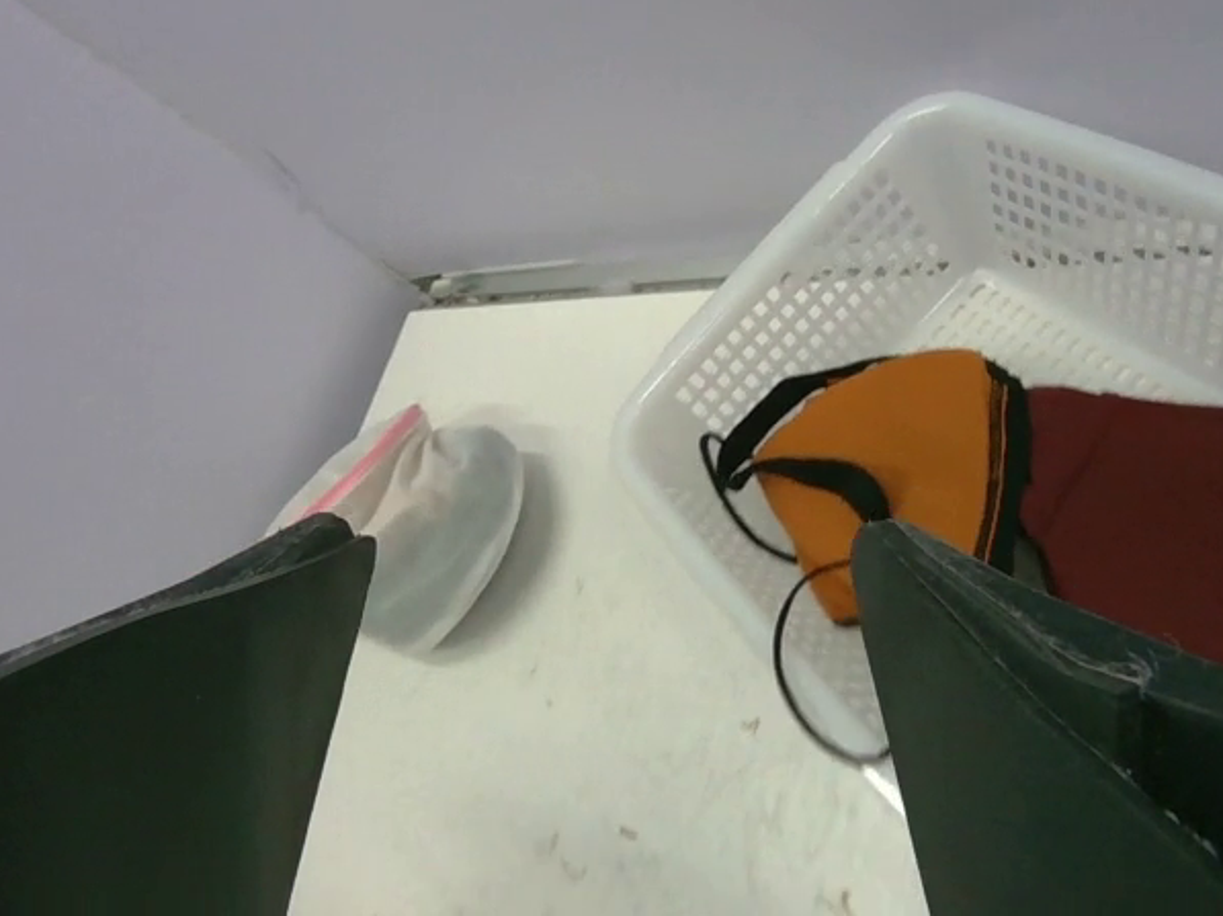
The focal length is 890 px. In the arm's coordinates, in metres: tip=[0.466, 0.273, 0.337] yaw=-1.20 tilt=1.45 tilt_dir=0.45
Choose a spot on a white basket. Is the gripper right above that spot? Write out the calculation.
White basket: pixel (1008, 238)
Going straight down, the gripper lands at: (1036, 799)
Offset right in the picture ~ 0.056 m (measured in the arm's xy plane; from this camera angle, the point appears left of the landing spot)
Offset up in the picture ~ 0.273 m
Picture right, in the arm's axes = (cos(yaw), sin(yaw)) = (cos(-1.20), sin(-1.20)) = (0.362, -0.932)
Picture up, in the arm's axes = (-sin(yaw), cos(yaw)) = (0.932, 0.362)
Move = offset right * picture right + offset up * picture up = 0.056 * (0.362, -0.932) + 0.273 * (0.932, 0.362) = (0.275, 0.047) m
Goal = tip + move = (0.466, 0.273) + (0.275, 0.047) = (0.741, 0.320) m
Distance to move = sqrt(0.275**2 + 0.047**2) = 0.279 m
Lined up (within 0.02 m)? 0.279 >= 0.02, so no
